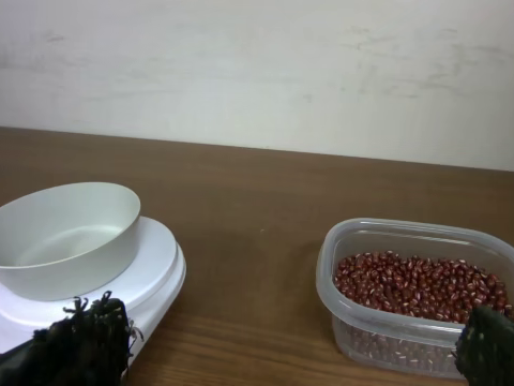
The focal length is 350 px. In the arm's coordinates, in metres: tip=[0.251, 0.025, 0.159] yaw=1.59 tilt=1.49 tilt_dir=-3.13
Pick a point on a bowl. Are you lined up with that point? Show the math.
Bowl: pixel (54, 245)
Where the gripper would land if lowered vertically: below the picture
Gap right in the picture ≈ -0.223 m
Gap up in the picture ≈ 0.186 m
Picture right, in the arm's axes = (cos(yaw), sin(yaw)) = (cos(1.59), sin(1.59)) = (-0.019, 1.000)
Picture up, in the arm's axes = (-sin(yaw), cos(yaw)) = (-1.000, -0.019)
Move = gap right * picture right + gap up * picture up = -0.223 * (-0.019, 1.000) + 0.186 * (-1.000, -0.019) = (-0.182, -0.227) m
Goal = tip + move = (0.251, 0.025) + (-0.182, -0.227) = (0.069, -0.202) m
Distance to move = sqrt((-0.182)^2 + (-0.227)^2) = 0.291 m
Lined up (within 0.02 m)? 0.291 >= 0.02, so no
